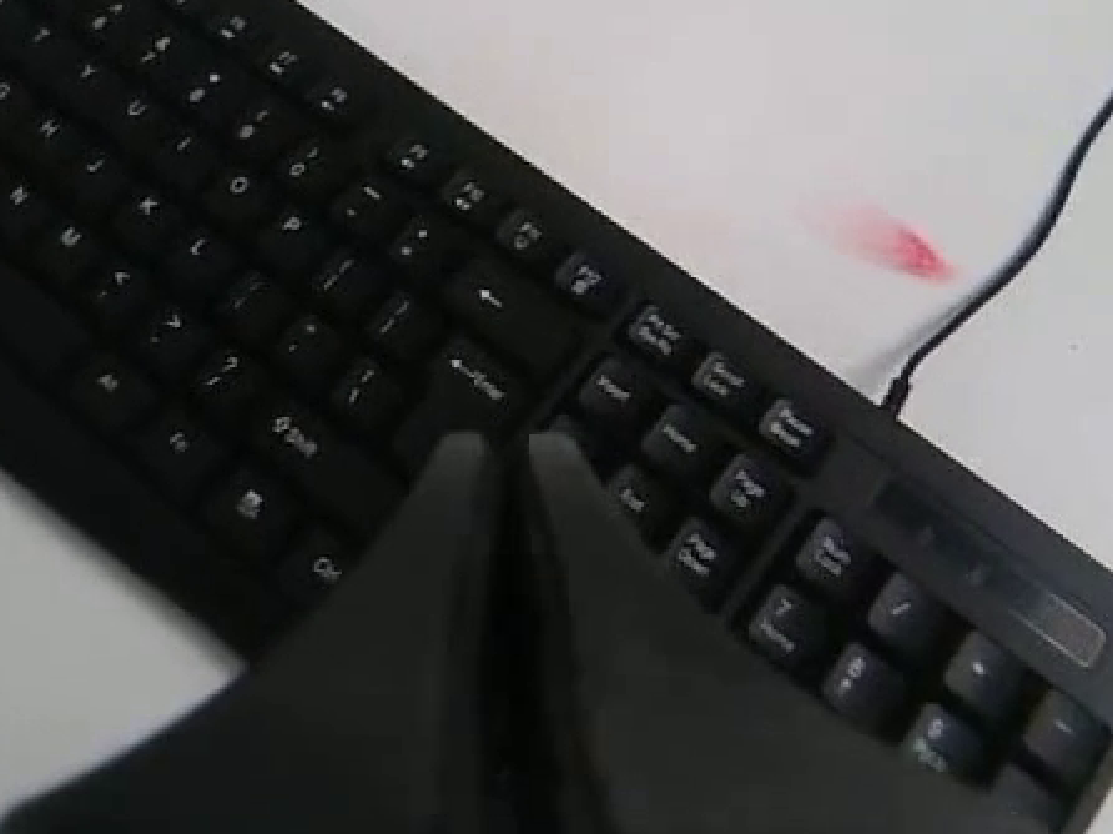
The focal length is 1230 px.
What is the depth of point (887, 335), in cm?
33.2
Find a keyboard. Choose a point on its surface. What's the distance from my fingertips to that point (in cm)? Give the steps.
Where the fingertips would meet: pixel (503, 590), depth: about 12.0 cm
Keyboard: pixel (180, 255), depth: about 31.8 cm
Ahead = object depth - fingertip depth = 31.8 - 12.0 = 19.8 cm
Right of the fingertips: about -8.1 cm
Down from the fingertips: about -3.1 cm
Total distance = sqrt(ahead^2 + right^2 + down^2) = sqrt(19.8^2 + (-8.1)^2 + (-3.1)^2) = 21.6 cm
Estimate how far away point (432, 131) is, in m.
0.334
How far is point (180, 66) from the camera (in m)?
0.342
